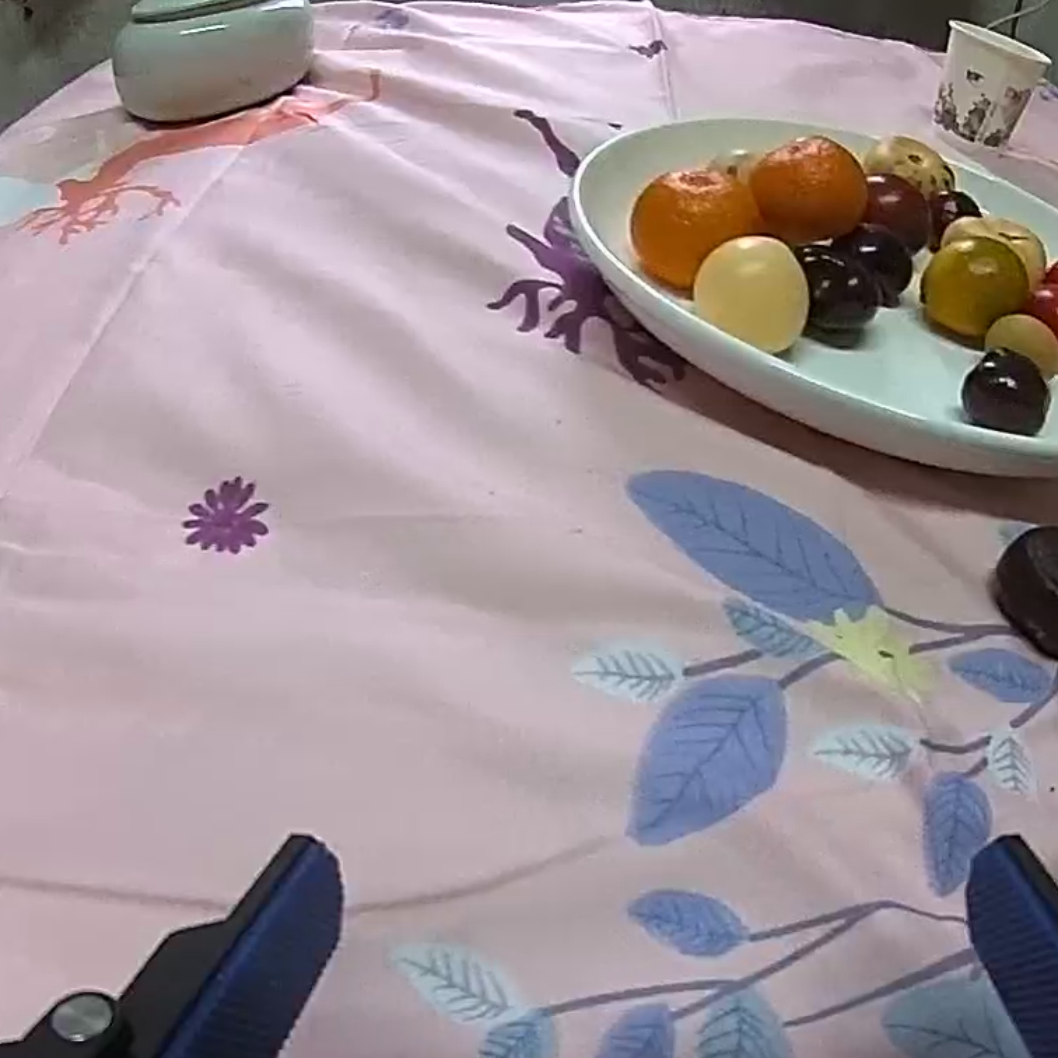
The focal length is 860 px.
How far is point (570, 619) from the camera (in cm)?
20.3
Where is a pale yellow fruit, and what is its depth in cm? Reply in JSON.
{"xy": [748, 288], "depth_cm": 25.6}
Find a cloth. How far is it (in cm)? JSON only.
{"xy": [212, 490], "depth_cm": 21.8}
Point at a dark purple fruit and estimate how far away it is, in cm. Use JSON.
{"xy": [1004, 396], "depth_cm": 25.2}
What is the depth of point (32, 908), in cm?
13.6
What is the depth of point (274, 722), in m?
0.175
